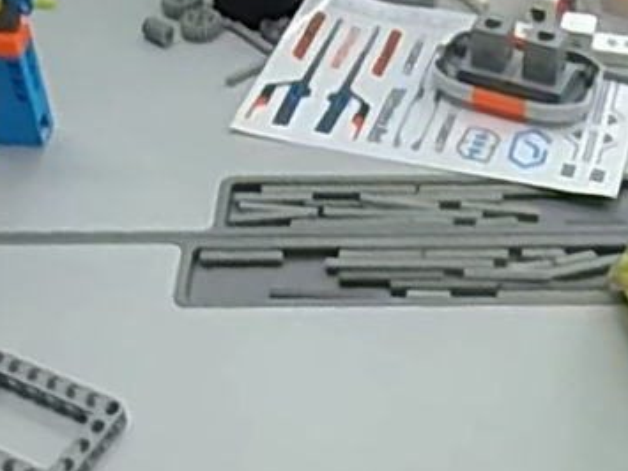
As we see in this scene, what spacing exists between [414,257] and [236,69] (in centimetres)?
17.7

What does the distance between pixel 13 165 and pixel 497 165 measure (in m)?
0.254

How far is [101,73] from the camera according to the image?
65.1 centimetres

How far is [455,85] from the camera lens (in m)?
0.620

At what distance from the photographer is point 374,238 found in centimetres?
54.8

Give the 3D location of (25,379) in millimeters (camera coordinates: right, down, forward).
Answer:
(-122, 61, 489)

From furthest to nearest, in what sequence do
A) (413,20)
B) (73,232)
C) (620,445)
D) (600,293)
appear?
(413,20), (73,232), (600,293), (620,445)

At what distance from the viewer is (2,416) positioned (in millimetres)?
480

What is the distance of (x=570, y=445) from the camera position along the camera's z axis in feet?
1.526

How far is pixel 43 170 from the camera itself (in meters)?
0.602

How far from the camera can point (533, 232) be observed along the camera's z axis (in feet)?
1.789

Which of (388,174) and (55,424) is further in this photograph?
(388,174)

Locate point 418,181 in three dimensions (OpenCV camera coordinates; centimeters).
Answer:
(5.3, -2.8, 57.7)

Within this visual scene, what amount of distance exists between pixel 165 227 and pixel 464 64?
18.8 cm

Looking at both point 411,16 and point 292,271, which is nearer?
point 292,271

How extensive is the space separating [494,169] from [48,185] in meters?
0.231

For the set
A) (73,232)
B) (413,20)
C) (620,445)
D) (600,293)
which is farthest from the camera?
(413,20)

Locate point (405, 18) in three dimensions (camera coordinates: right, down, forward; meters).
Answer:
(0.055, -0.130, 0.673)

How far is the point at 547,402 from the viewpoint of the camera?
479 millimetres

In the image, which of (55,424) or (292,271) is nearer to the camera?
(55,424)

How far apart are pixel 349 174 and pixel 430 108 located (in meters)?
0.067

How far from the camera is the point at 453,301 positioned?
0.517 metres

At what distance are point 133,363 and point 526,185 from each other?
214 millimetres
